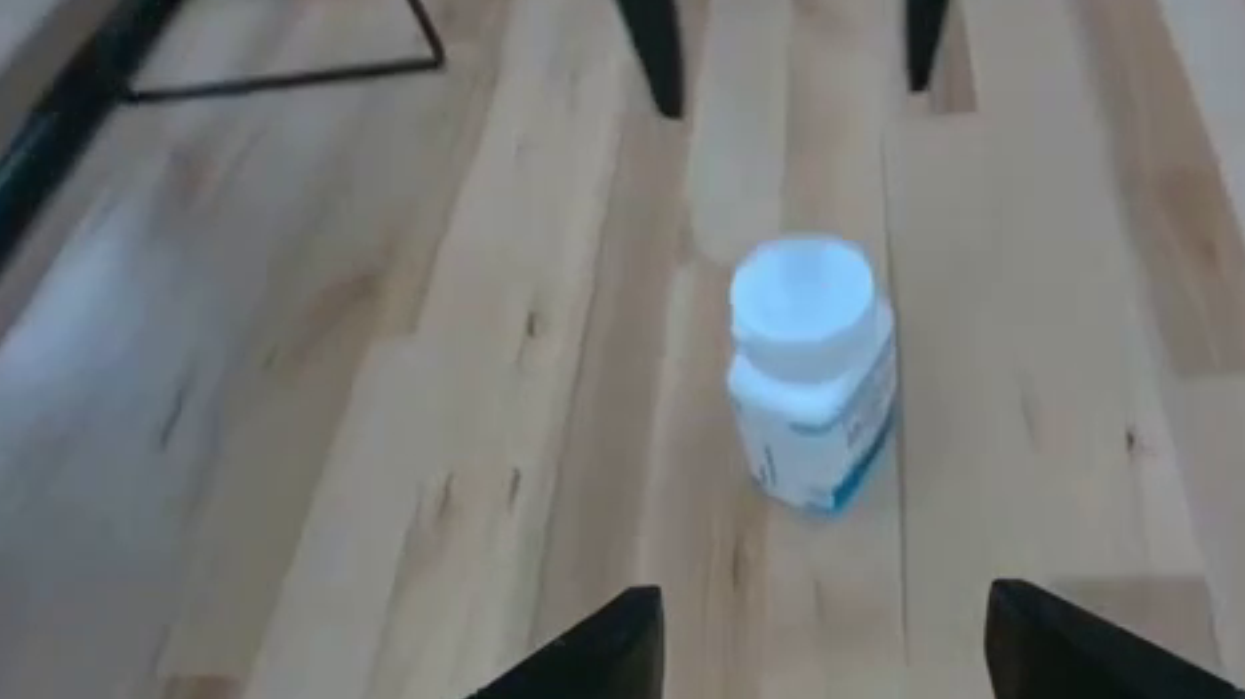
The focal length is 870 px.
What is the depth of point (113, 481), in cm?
34.5
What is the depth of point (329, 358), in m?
0.363
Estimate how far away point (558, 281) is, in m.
0.366
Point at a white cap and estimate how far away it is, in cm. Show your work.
Location: (803, 289)
Opposite edges: (731, 308), (875, 308)
Size in pixels = 875 - 731 = 144 px
True size ≈ 3.8 cm
Distance from the camera = focal length * true size / size in pixels = 870 * 3.8 / 144 = 23.0 cm
